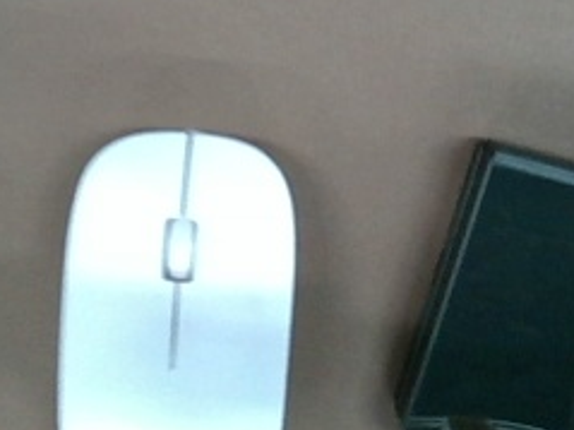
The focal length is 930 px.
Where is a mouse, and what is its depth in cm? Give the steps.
Position in the image: (178, 246)
Edge pixels: (62, 322), (289, 340)
Span in pixels = sqrt((289 - 62)^2 + (340 - 322)^2) = 228 px
Actual span: about 5.6 cm
Depth = focal length * actual span / span in pixels = 930 * 5.6 / 228 = 22.8 cm
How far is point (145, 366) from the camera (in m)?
0.230
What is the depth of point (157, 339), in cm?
22.8
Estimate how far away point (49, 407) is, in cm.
26.0
